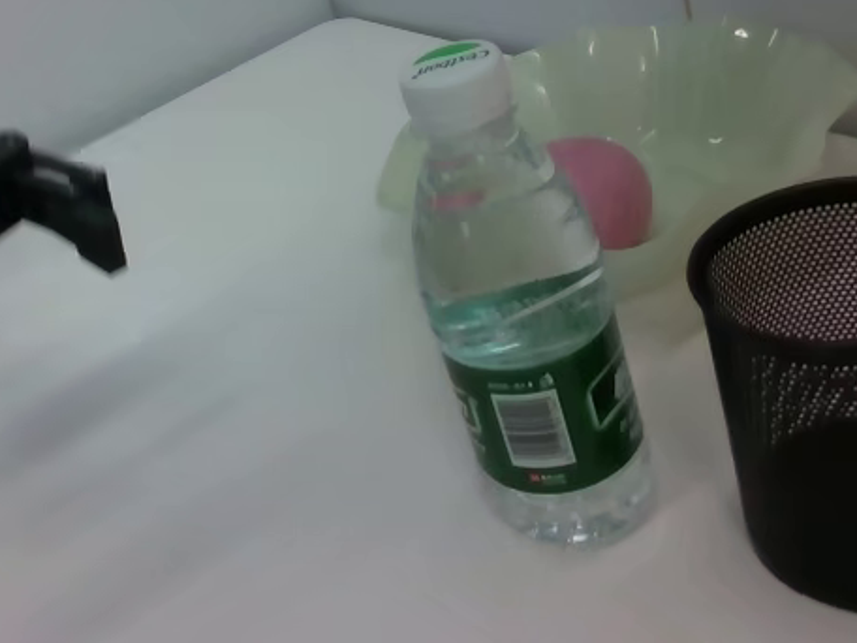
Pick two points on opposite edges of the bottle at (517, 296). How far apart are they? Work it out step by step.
Real size: about 5.6 cm
Opposite edges: (429, 318), (603, 276)
Apparent size = sqrt((603 - 429)^2 + (318 - 276)^2) = 179 px
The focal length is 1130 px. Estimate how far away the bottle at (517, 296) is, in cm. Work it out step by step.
Depth = focal length * real size / apparent size = 1130 * 5.6 / 179 = 35.4 cm
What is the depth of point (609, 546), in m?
0.397
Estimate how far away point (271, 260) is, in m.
0.650
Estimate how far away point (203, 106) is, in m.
0.903
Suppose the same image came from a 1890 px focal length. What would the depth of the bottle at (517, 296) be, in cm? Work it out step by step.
Depth = focal length * real size / apparent size = 1890 * 5.6 / 179 = 59.1 cm
